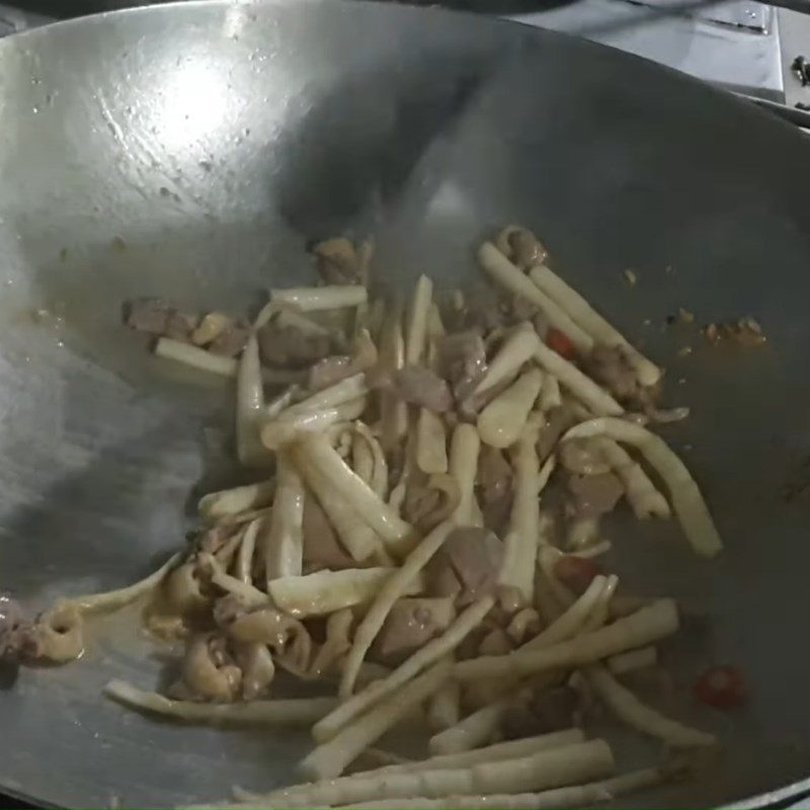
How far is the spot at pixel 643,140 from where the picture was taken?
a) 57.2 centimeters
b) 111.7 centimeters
a
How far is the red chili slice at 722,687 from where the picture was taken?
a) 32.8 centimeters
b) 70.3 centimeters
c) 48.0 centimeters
c
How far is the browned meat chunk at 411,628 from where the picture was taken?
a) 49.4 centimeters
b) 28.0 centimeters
a
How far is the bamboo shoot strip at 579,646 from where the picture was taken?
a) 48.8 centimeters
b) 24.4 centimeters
a
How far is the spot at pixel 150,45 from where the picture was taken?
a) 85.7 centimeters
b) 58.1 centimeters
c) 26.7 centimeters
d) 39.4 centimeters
b
